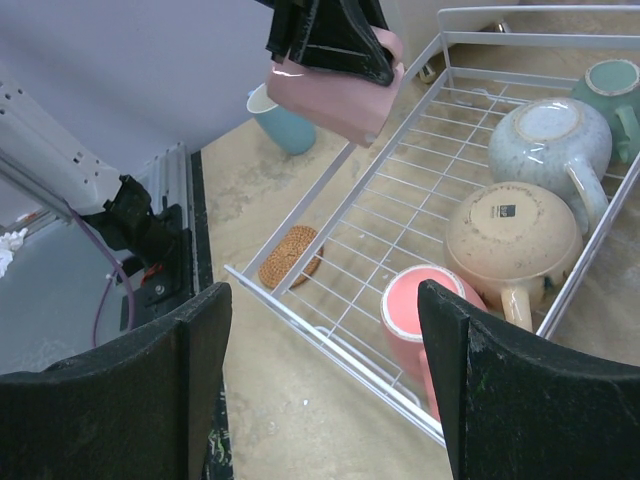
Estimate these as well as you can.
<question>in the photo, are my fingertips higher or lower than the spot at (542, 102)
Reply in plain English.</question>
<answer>The fingertips are lower in the photo.</answer>
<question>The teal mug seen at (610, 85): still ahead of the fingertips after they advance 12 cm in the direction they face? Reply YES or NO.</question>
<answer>YES</answer>
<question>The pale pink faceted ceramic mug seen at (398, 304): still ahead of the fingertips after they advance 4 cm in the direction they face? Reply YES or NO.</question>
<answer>YES</answer>
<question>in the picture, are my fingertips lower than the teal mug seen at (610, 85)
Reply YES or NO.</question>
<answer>YES.</answer>
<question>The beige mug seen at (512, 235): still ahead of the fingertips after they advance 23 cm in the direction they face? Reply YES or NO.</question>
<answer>NO</answer>
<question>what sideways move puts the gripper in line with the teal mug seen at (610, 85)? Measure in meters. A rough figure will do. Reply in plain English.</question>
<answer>Compared with the fingertips, the teal mug seen at (610, 85) sits off to the side by 0.26 m to the right.</answer>
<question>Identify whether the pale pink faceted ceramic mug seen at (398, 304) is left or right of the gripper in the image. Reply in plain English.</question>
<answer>The lateral correction needed for the pale pink faceted ceramic mug seen at (398, 304) is to the right.</answer>
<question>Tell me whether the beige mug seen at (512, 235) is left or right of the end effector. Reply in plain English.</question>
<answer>Measured against the claw, the beige mug seen at (512, 235) lies right.</answer>
